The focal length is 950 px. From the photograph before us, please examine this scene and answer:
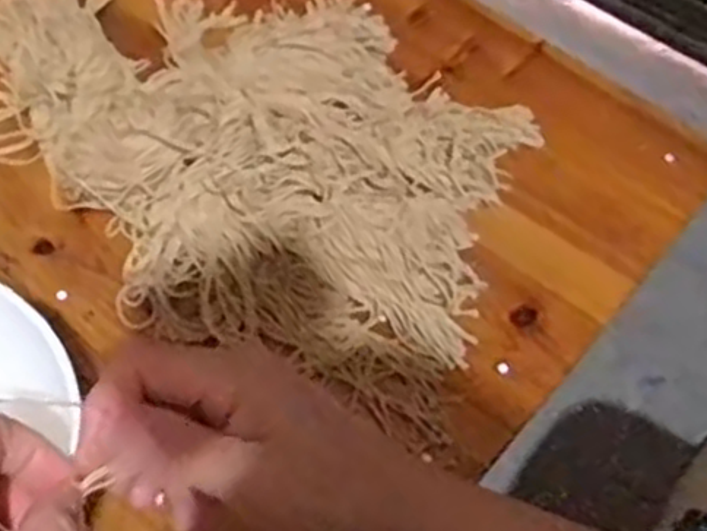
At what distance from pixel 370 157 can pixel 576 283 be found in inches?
5.45

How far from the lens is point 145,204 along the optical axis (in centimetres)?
53.5

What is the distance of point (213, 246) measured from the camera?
50.7 centimetres

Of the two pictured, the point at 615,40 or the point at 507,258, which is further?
the point at 615,40

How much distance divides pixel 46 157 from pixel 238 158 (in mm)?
123

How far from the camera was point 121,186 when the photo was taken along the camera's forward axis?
53.2cm

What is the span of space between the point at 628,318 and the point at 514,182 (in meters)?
0.81

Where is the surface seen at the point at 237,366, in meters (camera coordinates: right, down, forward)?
(-0.061, 0.053, 0.493)

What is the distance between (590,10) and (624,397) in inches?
28.20

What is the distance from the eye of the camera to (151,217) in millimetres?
537

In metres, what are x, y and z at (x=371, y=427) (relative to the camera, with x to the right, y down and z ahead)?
(0.009, 0.084, 0.491)

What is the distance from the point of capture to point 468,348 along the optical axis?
0.52 m

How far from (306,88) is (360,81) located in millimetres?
40

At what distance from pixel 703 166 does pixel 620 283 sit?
0.10m

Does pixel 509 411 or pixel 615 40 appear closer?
pixel 509 411

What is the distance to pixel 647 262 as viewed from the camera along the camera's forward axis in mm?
559

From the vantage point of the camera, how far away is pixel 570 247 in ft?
1.84

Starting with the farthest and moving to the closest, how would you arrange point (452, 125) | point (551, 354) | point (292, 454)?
point (452, 125), point (551, 354), point (292, 454)

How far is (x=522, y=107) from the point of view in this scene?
60.4 centimetres

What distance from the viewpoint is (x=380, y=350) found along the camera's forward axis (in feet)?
1.68

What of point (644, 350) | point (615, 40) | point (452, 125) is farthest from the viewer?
point (615, 40)

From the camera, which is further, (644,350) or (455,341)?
(644,350)

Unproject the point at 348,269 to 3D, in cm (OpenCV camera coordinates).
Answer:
(-0.3, 0.2, 52.5)
